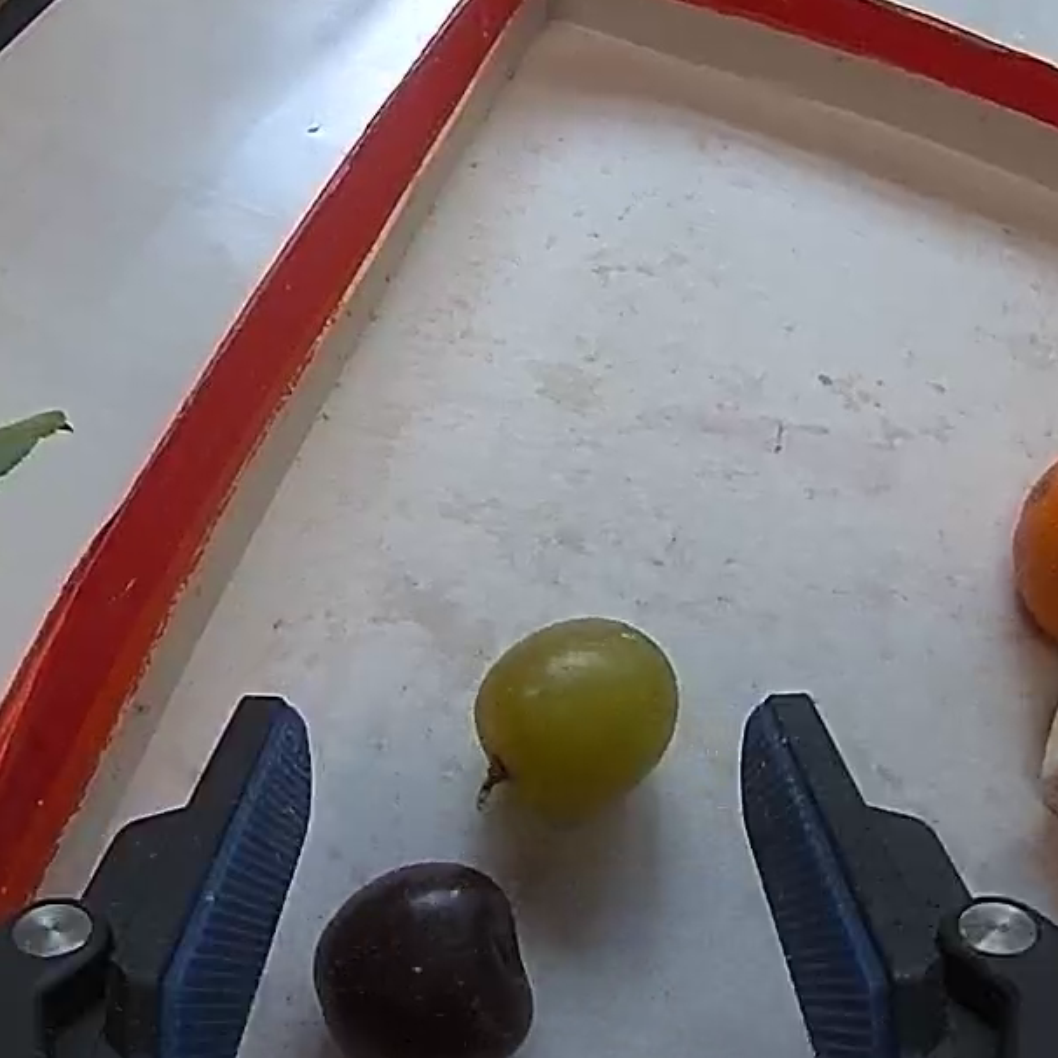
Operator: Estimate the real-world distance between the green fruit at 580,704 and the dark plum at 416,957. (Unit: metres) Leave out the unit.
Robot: 0.039
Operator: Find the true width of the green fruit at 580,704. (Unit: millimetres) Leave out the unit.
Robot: 27
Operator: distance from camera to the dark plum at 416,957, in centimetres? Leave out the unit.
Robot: 11.5
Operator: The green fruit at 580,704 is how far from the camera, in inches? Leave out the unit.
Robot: 5.3
